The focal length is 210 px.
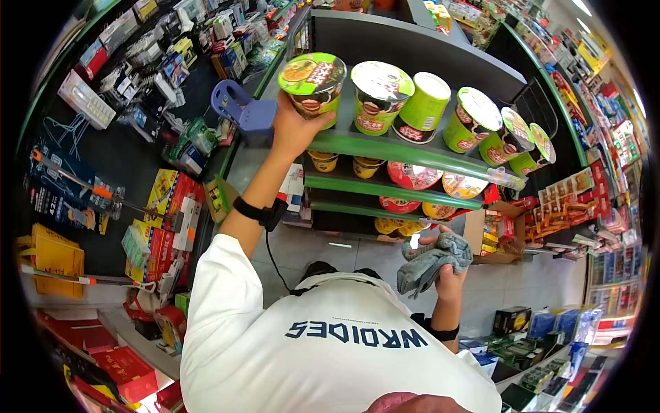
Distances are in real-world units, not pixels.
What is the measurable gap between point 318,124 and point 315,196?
600 millimetres

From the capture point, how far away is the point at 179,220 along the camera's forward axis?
1.078 m

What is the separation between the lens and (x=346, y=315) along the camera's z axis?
1.094 ft

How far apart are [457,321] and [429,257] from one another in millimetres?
202

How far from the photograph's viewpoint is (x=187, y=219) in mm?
1155

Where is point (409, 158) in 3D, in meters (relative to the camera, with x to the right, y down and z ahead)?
(0.191, -0.115, 0.508)

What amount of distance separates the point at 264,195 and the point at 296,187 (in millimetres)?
715

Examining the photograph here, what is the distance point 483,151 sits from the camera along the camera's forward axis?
1.423 ft

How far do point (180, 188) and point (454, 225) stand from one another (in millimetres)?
2021

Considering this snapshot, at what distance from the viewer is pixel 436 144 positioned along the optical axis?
0.468 m

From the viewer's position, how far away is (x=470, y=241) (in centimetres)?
111.1

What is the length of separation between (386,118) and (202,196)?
1448mm

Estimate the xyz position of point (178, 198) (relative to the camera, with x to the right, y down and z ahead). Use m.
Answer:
(-1.023, -0.036, 1.117)

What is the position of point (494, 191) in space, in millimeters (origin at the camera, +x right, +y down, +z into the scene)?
(612, -48, 633)

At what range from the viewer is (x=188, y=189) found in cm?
120.8

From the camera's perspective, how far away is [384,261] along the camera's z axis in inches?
55.18

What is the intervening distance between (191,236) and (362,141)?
130.5 centimetres

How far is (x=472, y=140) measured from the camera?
1.242 feet
